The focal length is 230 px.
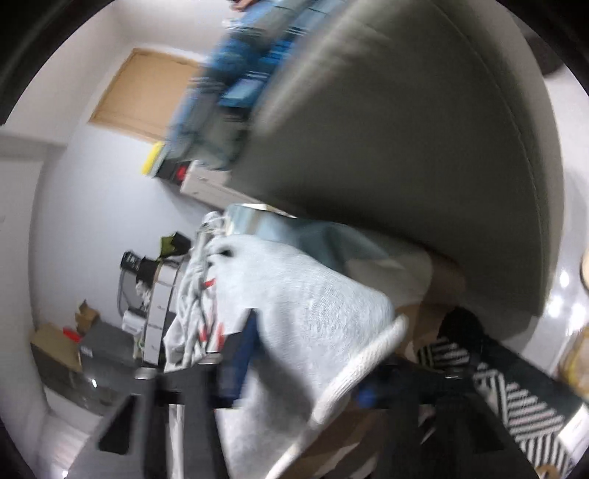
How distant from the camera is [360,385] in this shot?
0.070 meters

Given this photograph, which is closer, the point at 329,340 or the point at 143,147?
the point at 329,340

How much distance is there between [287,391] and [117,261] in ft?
7.329

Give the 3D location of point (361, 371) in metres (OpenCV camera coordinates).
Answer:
(0.021, 0.040, 0.070)

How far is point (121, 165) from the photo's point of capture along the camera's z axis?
140.6 cm

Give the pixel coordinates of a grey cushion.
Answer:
[405, 129]

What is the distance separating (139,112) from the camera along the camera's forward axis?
1332 mm

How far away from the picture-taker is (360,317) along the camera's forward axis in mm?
83

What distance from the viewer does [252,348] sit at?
90mm

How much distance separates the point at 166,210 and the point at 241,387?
2.019 meters

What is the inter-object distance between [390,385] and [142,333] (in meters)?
1.971

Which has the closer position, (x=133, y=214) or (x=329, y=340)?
(x=329, y=340)

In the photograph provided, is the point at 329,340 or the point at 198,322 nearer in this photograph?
the point at 329,340

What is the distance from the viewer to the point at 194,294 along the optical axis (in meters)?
0.397

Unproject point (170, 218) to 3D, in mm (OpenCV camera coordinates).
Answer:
(-1113, -322, 1720)

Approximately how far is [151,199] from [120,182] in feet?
1.211

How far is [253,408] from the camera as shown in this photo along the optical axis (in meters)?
0.097

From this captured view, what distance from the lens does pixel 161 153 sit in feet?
4.212
